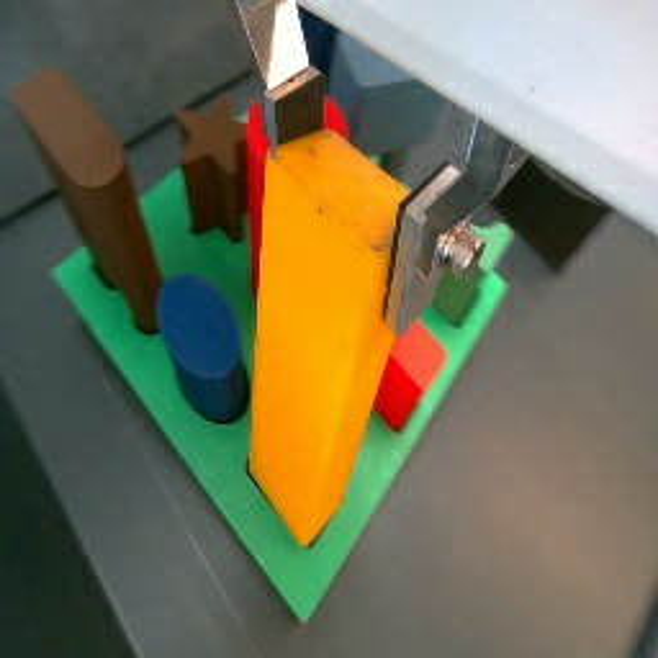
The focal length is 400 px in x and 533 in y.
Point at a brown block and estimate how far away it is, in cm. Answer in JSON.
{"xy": [86, 160], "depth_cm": 18.9}
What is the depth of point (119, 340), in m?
0.263
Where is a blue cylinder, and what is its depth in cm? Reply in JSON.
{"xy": [196, 325], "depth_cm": 21.9}
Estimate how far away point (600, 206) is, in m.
0.328
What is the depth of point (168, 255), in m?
0.286
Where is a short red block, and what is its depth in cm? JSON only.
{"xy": [415, 361], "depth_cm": 22.3}
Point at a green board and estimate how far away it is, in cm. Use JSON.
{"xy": [217, 456], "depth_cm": 24.6}
